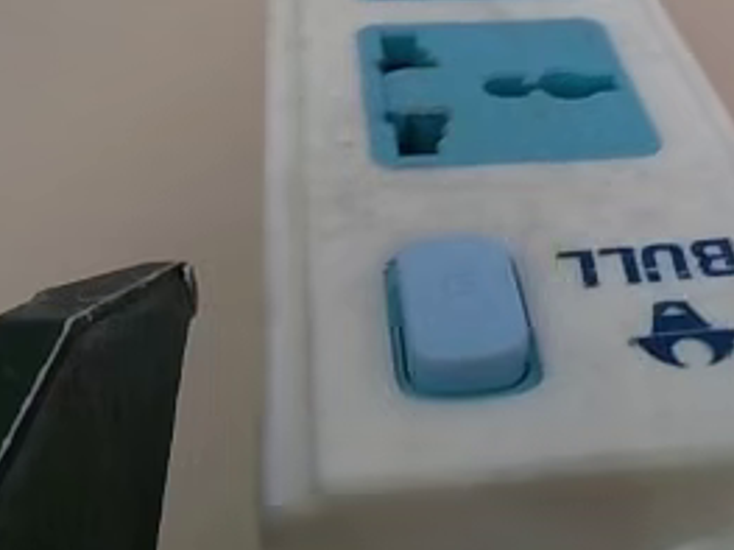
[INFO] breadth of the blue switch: 0.4 inches
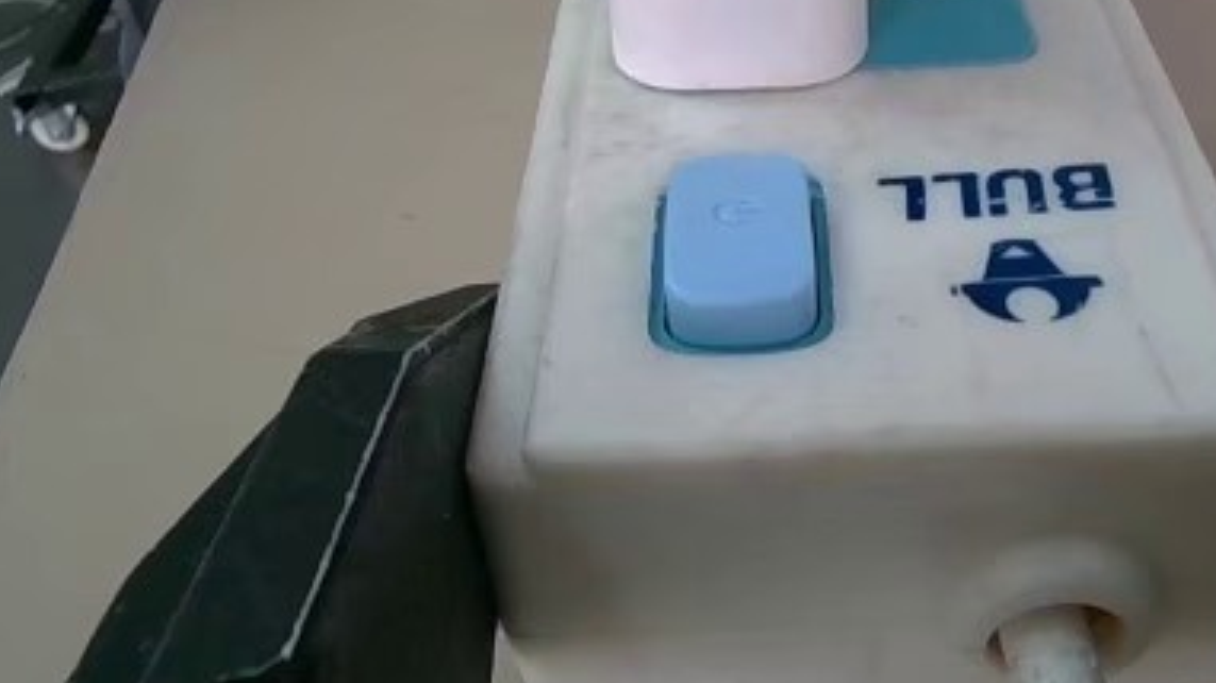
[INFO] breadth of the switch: 0.4 inches
